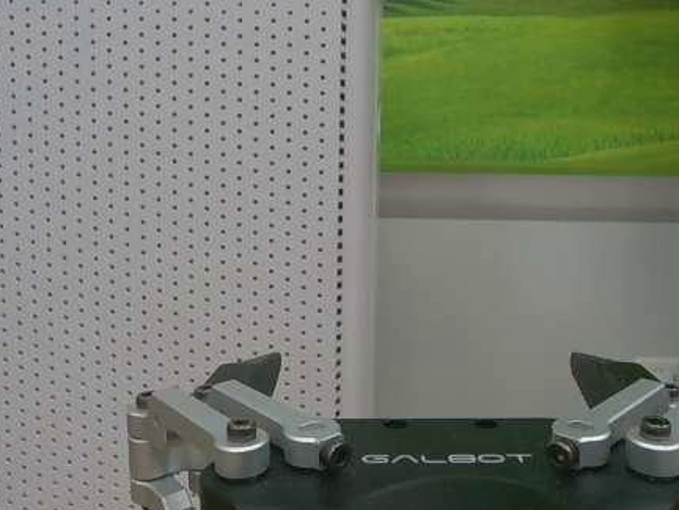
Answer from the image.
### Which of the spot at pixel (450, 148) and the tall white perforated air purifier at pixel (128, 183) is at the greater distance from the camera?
The spot at pixel (450, 148) is the farther one.

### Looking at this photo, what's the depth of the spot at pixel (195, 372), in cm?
68.3cm or so.

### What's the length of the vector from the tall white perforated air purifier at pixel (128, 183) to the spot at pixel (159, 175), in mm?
Roughly 35mm in a straight line.

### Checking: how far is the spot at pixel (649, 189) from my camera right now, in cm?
The camera is 109.5cm from the spot at pixel (649, 189).

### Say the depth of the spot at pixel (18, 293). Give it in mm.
The camera is 694mm from the spot at pixel (18, 293).

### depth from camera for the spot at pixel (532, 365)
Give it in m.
About 1.170m.

